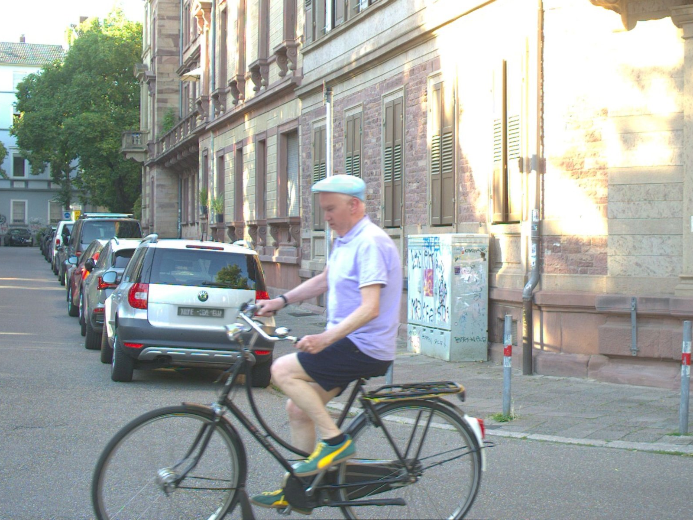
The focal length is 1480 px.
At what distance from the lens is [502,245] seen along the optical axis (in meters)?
18.8

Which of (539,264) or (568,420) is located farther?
(539,264)

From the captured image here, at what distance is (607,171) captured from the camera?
54.4ft

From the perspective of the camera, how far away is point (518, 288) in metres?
18.2

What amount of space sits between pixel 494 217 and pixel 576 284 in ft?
8.96

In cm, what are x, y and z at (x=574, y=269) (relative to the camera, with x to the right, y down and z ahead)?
(260, 11, 1683)

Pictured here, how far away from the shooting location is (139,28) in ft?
255

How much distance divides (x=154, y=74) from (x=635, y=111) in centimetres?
5511

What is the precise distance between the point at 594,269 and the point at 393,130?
8.58 m

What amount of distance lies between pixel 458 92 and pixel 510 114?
2.61 m

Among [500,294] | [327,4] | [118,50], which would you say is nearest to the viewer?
[500,294]

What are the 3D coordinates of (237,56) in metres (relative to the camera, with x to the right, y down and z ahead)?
(-3.15, -5.83, 42.93)

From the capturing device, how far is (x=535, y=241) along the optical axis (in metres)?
17.8

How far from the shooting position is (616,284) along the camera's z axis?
1646cm

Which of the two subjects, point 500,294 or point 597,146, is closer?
point 597,146

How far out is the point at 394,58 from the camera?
80.1 feet

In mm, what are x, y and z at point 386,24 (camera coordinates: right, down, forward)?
(674, -3961, 25149)

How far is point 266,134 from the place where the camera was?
3703 centimetres

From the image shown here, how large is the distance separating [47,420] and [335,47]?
18.0 m

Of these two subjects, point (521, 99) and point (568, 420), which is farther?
point (521, 99)

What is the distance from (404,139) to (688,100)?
8.59 m

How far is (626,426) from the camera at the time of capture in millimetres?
12967

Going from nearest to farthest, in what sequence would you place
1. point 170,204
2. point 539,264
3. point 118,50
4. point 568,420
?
point 568,420
point 539,264
point 170,204
point 118,50
